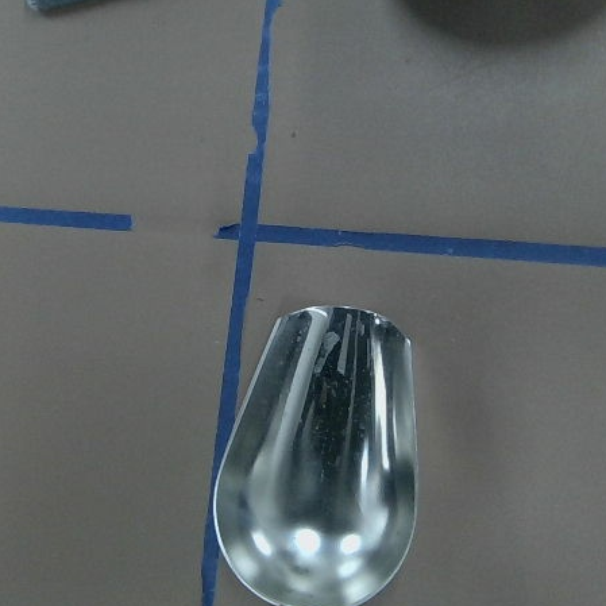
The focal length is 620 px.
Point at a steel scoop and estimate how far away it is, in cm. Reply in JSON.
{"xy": [316, 485], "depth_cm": 31.5}
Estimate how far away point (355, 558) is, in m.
0.307
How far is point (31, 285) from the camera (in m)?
0.380
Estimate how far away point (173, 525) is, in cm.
35.5
